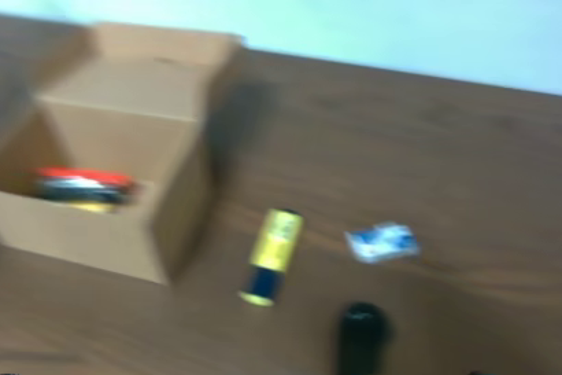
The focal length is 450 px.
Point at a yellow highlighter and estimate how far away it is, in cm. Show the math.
Location: (283, 227)
Opposite edges: (254, 251), (288, 263)
Span in pixels = √((288 - 254)² + (263 - 251)²) = 36 px
True span ≈ 3.5 cm
Distance from the camera = focal length × true span / span in pixels = 450 × 3.5 / 36 = 43.8 cm
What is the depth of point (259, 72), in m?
0.654
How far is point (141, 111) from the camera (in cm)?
45.4
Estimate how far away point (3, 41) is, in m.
0.749
